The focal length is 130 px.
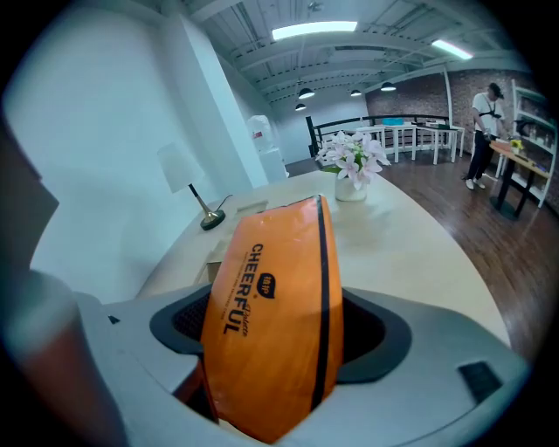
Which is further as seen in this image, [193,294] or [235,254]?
[235,254]

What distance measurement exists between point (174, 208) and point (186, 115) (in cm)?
76.3

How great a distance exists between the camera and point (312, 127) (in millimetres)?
2920

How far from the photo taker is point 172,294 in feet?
0.214

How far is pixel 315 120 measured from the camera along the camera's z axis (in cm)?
420.6

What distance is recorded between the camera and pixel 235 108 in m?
1.007

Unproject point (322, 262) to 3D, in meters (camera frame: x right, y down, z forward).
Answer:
(0.030, 0.027, 0.084)

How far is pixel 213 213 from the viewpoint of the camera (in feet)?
1.879

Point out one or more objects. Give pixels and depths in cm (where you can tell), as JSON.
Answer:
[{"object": "white table lamp", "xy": [189, 174], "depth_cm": 42.4}, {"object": "orange tissue pack", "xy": [270, 323]}]

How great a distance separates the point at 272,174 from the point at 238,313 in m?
1.700

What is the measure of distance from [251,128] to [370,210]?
1.615 metres

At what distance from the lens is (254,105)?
281.0 cm

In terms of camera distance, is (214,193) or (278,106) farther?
(278,106)

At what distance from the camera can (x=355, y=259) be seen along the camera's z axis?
0.769 ft

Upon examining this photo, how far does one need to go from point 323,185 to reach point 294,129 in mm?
5316

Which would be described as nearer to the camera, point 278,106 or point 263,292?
point 263,292

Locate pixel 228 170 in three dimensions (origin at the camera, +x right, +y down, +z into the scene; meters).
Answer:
(-0.413, -0.436, 1.023)

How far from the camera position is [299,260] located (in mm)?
88
